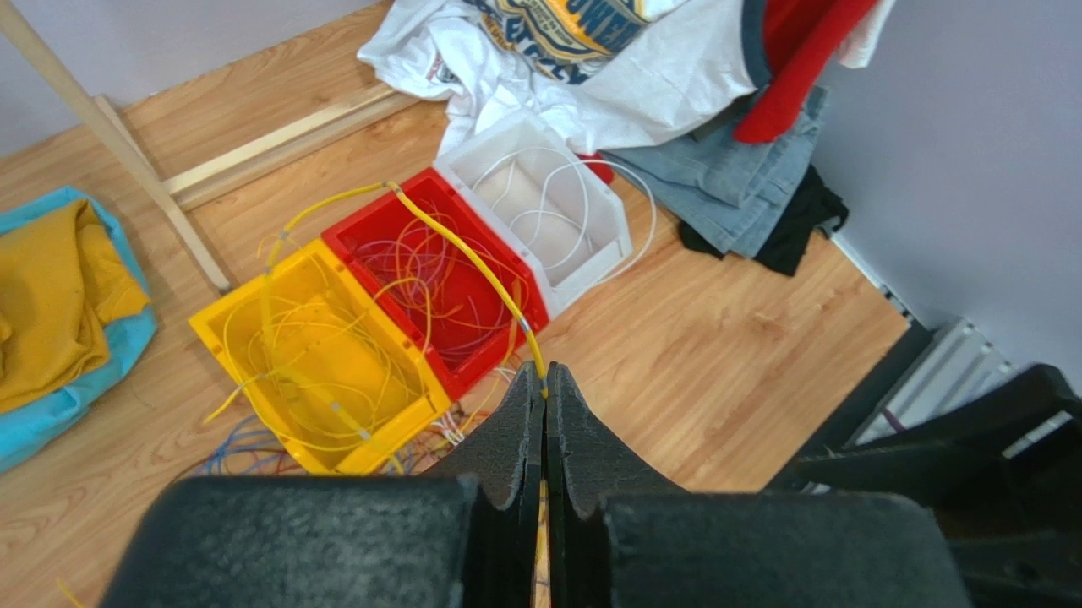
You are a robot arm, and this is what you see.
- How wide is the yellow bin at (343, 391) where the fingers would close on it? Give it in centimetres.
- roughly 12.0 centimeters
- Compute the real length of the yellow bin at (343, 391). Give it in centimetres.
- roughly 18.1 centimeters
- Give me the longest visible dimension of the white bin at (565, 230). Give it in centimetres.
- roughly 18.5 centimeters
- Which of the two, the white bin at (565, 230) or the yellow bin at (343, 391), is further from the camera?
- the white bin
